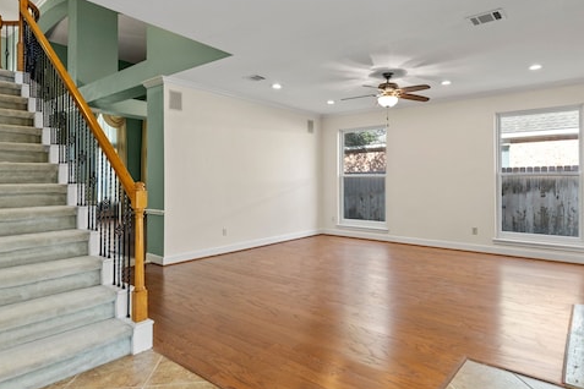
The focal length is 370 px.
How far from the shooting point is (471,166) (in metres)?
6.04

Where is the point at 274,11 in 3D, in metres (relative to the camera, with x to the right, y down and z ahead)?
(-0.14, -1.57, 3.09)

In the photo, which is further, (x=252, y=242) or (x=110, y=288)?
(x=252, y=242)

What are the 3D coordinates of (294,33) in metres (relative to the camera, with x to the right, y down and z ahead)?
(0.03, -1.59, 3.56)

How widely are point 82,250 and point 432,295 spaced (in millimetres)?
3354

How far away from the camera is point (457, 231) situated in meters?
6.25

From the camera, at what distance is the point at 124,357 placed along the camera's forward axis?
8.81 feet

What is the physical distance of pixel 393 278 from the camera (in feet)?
15.0

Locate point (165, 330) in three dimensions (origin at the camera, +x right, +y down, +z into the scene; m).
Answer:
(-1.02, 1.11, 3.13)

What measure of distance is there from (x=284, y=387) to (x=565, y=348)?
2064 mm

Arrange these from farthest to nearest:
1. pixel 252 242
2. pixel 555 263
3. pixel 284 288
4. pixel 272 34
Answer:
pixel 252 242
pixel 555 263
pixel 284 288
pixel 272 34

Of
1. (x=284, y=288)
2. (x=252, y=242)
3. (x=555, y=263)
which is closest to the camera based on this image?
(x=284, y=288)

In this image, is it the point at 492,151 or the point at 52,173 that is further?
the point at 492,151

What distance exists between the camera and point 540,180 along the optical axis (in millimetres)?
5607

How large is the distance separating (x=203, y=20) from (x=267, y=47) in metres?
0.85

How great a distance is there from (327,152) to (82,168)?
5317 mm

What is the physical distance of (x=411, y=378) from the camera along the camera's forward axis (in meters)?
2.36

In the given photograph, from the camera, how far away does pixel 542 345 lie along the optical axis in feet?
8.91

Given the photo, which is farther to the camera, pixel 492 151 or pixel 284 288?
pixel 492 151

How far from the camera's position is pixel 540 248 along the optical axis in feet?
18.1

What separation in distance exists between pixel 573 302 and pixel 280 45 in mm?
3963

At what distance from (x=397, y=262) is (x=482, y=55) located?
2992mm

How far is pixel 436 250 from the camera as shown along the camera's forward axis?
20.6ft
